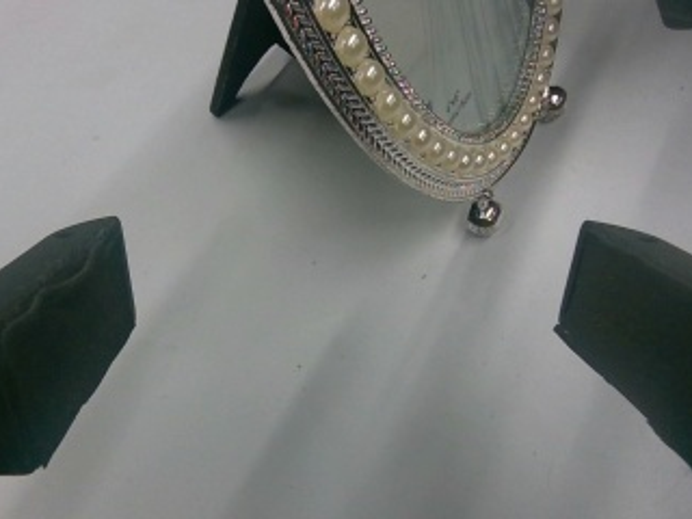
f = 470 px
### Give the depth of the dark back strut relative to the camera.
185mm.

